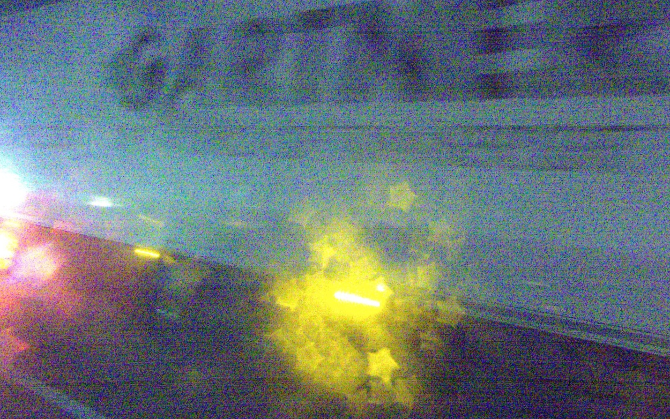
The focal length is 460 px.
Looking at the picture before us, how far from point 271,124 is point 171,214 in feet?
4.98

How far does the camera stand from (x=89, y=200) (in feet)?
19.1

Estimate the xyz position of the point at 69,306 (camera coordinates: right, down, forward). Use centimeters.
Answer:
(-365, 130, 665)

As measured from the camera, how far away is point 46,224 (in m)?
6.36

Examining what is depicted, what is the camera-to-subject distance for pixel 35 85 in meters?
6.92

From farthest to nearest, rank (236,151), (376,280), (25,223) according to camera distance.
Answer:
(25,223)
(236,151)
(376,280)

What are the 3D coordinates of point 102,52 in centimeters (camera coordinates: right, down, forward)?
(-282, -183, 603)

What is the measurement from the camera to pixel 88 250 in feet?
19.1

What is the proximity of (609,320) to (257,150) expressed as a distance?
317 cm

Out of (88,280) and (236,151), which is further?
(88,280)

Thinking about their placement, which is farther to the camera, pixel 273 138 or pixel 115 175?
pixel 115 175

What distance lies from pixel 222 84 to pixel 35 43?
4.03 m

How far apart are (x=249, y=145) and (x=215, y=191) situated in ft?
1.95

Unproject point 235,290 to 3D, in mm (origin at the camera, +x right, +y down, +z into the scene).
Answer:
(-911, 726, 4344)

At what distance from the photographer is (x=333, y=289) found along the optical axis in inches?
145

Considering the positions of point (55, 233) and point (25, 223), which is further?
point (25, 223)

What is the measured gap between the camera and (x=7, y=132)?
286 inches

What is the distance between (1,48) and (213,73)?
4.88m

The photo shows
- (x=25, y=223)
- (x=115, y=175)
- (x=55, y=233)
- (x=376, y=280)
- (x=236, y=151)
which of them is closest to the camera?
(x=376, y=280)

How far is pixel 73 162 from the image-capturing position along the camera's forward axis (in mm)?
6161

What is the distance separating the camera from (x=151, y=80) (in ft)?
17.8

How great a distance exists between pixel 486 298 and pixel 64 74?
241 inches

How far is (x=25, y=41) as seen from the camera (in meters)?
7.15
